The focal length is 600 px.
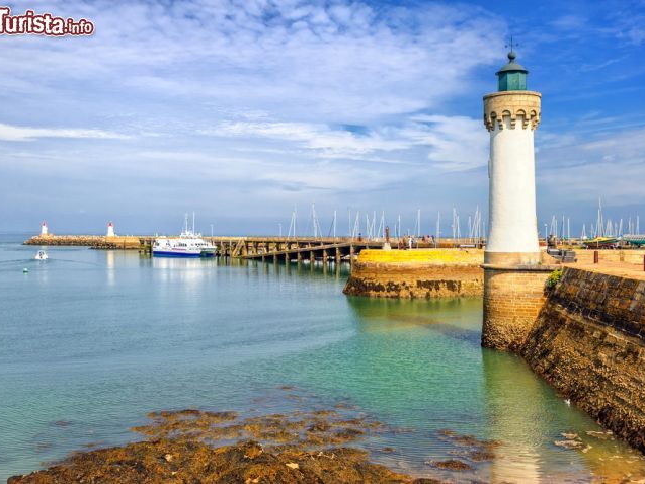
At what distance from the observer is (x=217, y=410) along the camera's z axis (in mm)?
15402

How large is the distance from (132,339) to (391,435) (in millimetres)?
16912

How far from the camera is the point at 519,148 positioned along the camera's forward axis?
21.9 meters

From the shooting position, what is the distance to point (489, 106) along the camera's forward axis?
22.2m

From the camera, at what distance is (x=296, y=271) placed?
7263 cm

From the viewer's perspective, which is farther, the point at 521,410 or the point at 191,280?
the point at 191,280

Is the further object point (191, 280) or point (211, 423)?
point (191, 280)

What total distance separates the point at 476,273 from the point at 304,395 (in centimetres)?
2932

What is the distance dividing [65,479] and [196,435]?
3347 mm

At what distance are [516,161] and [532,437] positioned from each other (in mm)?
11504

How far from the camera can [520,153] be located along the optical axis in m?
21.9

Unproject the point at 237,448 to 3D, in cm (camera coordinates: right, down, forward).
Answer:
(-165, 399, 1159)

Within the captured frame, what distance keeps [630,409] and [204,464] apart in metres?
8.59

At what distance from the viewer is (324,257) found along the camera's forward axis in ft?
257

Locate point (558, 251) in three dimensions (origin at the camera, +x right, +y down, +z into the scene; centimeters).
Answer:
(1041, 43, 2678)

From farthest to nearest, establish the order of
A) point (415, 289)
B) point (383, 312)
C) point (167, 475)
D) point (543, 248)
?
point (415, 289)
point (383, 312)
point (543, 248)
point (167, 475)

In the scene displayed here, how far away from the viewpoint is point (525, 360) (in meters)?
20.5

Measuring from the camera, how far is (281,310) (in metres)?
37.4

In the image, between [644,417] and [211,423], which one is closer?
[644,417]

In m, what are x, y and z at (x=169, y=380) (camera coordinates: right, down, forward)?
(-4.86, 4.39, 18.96)

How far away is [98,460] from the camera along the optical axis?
1146cm

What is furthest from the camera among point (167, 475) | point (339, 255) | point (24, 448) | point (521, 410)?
point (339, 255)

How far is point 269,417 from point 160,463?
3964 millimetres
